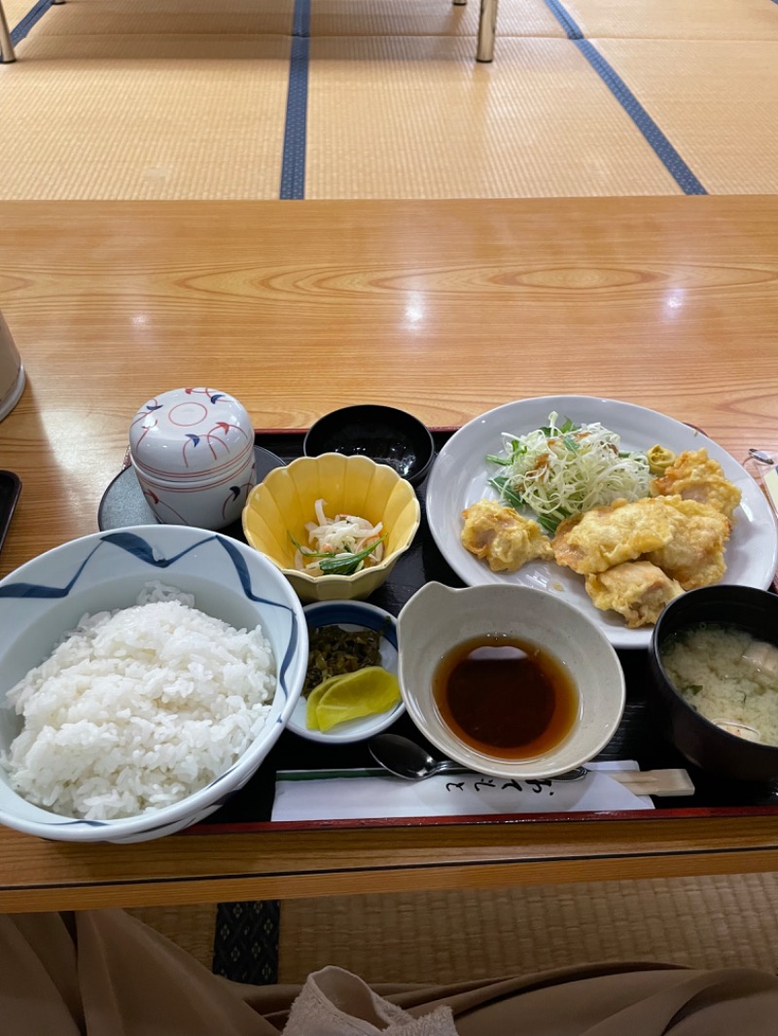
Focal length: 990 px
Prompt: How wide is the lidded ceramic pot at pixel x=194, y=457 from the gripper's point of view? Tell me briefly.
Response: The lidded ceramic pot at pixel x=194, y=457: about 0.084 meters.

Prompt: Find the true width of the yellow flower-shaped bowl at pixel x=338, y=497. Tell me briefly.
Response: Close to 0.106 meters.

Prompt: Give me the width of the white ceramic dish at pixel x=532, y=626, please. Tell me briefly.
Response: Somewhere near 0.131 meters.

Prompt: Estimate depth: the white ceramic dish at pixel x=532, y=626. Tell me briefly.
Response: Roughly 0.550 meters.

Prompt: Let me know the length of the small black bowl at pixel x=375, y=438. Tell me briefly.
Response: Somewhere around 0.083 meters.

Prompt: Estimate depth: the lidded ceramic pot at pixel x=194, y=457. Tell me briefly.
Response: Maybe 0.566 meters.

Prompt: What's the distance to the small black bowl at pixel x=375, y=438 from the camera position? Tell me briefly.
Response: Close to 0.666 meters.

